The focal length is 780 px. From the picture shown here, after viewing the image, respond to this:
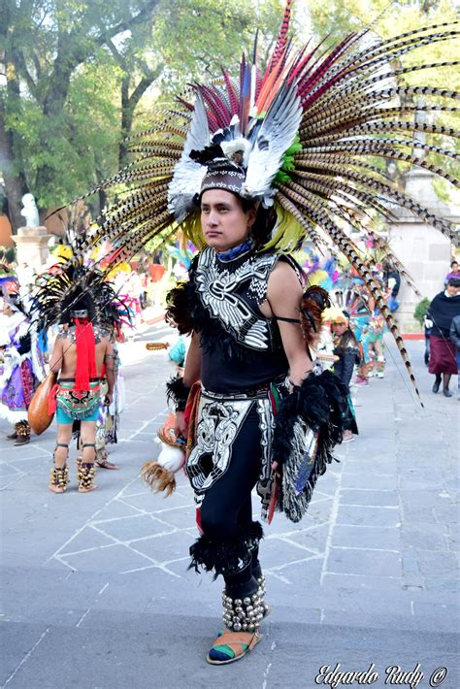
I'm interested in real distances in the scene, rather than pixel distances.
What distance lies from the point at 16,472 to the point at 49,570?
275 cm

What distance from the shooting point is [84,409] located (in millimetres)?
6441

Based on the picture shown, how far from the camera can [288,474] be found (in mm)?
3217

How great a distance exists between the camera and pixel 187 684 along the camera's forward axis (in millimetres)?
3217

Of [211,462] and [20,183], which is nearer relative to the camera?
[211,462]

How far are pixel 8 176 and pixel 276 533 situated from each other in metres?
19.2

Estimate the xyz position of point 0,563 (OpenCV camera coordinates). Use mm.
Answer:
(-1391, 1327, 4719)

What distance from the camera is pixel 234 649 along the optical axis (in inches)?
134

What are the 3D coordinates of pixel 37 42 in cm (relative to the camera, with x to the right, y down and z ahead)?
(-505, -792, 2041)

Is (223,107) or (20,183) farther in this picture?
(20,183)

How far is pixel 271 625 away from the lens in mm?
3730

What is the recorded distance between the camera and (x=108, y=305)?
22.3ft

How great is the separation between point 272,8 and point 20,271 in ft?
40.3

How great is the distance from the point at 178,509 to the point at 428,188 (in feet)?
45.2

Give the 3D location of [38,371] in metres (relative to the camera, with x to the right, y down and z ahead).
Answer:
(-2.01, 0.28, 8.17)

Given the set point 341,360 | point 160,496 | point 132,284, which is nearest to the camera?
point 160,496

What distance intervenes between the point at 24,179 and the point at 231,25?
7.37 meters

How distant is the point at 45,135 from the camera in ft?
69.4

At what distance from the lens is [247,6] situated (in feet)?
73.0

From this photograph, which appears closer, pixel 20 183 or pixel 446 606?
pixel 446 606

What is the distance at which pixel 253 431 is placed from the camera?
11.1 feet

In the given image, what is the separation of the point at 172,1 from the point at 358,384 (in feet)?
46.1

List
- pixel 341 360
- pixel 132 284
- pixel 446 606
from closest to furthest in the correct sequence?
pixel 446 606, pixel 341 360, pixel 132 284
